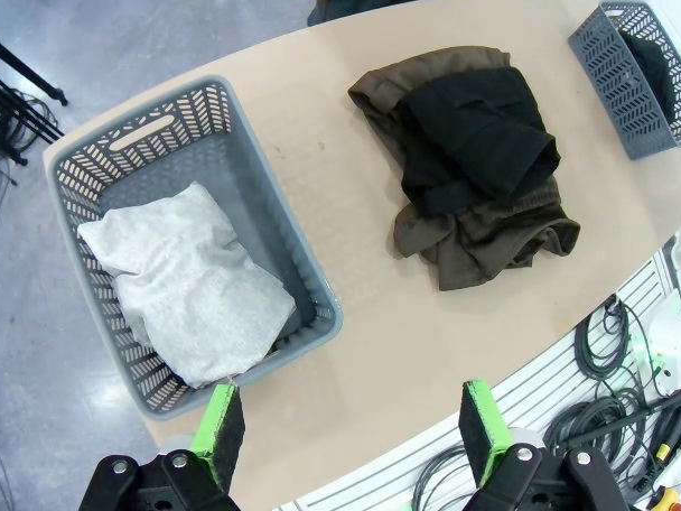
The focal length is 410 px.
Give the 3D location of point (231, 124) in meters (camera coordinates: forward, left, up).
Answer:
(0.473, 0.135, 0.162)

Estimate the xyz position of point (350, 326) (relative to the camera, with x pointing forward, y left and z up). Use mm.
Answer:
(510, -12, -90)

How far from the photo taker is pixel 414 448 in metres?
0.644

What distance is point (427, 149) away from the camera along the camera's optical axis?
1.562 feet

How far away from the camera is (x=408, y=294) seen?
0.527 metres

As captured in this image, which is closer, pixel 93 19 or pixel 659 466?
pixel 659 466

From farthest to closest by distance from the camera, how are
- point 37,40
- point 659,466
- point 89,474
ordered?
point 37,40 → point 89,474 → point 659,466

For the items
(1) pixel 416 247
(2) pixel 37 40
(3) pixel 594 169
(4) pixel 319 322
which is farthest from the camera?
(2) pixel 37 40

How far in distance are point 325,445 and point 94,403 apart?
1173 millimetres

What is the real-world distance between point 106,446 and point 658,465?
1.751m

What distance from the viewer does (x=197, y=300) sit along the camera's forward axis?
1.222 ft

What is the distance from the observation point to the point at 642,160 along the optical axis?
63.7 cm

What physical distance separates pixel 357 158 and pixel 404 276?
17.0 centimetres

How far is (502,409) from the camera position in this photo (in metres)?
0.681

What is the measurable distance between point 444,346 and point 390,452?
0.247 metres

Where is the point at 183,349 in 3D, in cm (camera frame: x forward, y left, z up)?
(37.2, 15.5, -9.2)

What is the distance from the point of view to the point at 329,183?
1.729 ft

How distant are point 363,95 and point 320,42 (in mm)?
133

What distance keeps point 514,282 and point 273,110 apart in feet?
1.380

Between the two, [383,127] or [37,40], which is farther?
[37,40]

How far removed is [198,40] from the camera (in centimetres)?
142.5

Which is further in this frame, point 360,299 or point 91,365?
point 91,365

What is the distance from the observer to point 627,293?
754 mm
